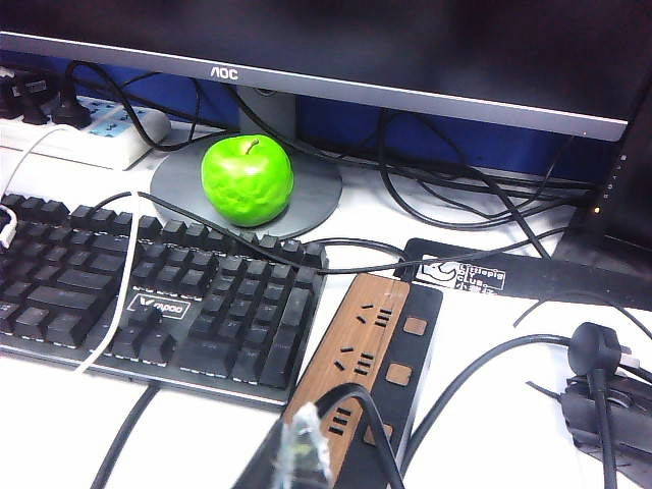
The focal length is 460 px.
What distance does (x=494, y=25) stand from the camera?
12.50 inches

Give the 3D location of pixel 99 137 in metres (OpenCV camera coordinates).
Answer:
(-0.251, -0.114, 0.502)

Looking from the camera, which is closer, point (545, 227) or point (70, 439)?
point (70, 439)

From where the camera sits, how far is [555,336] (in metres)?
0.343

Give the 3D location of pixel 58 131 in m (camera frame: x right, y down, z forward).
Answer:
(-0.296, -0.120, 0.504)

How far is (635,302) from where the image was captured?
38.0 centimetres

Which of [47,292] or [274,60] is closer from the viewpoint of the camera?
[47,292]

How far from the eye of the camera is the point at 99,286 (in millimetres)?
334

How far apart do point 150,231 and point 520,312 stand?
1.010ft

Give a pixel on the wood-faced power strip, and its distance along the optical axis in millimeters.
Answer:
[362,356], 305 millimeters

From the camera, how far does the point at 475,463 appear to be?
0.282 meters

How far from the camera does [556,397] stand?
31.8 centimetres

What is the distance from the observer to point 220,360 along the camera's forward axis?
0.294m

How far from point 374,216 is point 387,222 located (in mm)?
16

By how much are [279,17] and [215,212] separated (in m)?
0.182

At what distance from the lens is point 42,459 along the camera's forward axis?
272 mm

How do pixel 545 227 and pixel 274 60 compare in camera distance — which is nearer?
pixel 274 60

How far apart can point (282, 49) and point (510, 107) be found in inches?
7.03
